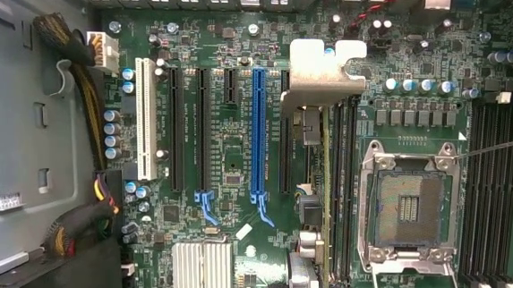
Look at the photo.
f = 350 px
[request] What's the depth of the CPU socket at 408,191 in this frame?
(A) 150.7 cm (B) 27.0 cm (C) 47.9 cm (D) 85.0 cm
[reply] B
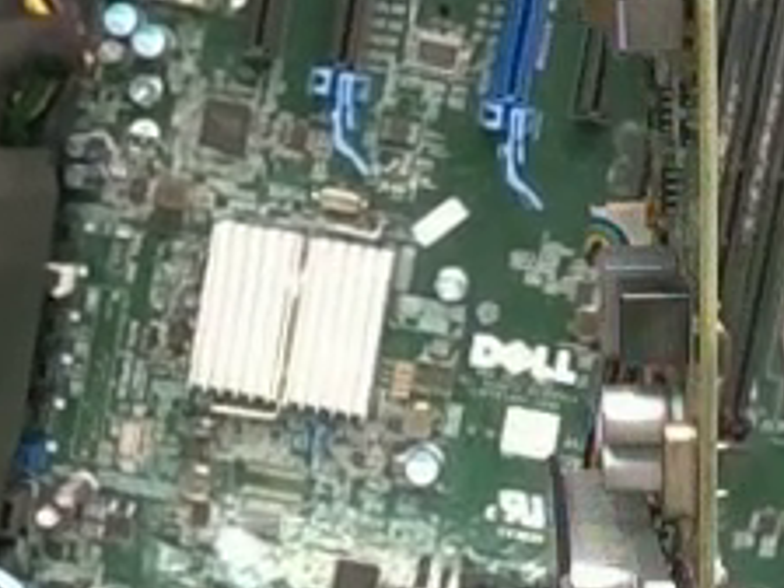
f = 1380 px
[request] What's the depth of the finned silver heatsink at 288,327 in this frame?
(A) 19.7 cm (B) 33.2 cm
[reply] B
